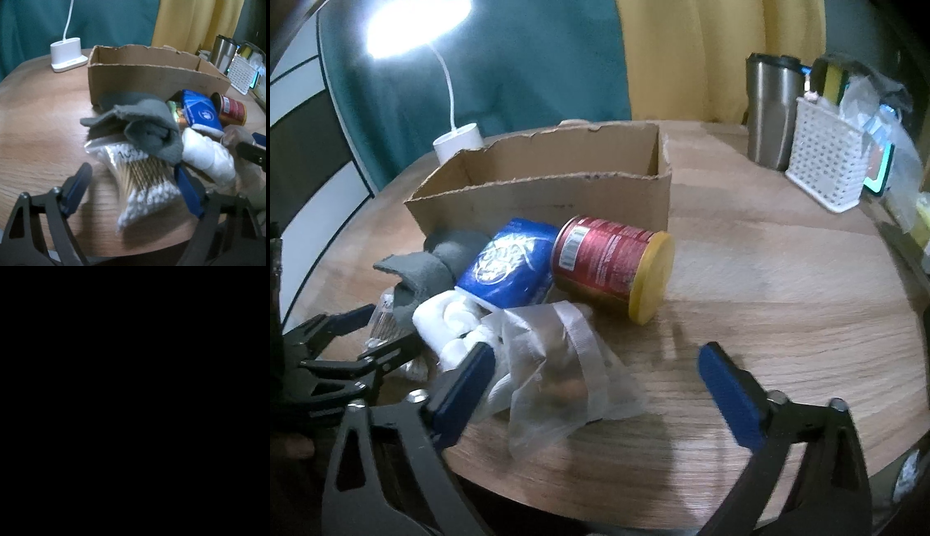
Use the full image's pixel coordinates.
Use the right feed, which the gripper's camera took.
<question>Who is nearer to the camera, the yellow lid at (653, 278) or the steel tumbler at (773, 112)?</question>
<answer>the yellow lid</answer>
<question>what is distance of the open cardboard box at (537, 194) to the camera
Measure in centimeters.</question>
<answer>17.4 cm</answer>
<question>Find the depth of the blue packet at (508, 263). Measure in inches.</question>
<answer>6.3 in</answer>
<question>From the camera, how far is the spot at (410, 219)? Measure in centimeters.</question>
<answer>33.3 cm</answer>
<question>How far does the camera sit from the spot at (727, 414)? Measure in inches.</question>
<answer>2.9 in</answer>
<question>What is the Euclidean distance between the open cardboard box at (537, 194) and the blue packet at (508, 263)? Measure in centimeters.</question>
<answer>5.5 cm</answer>
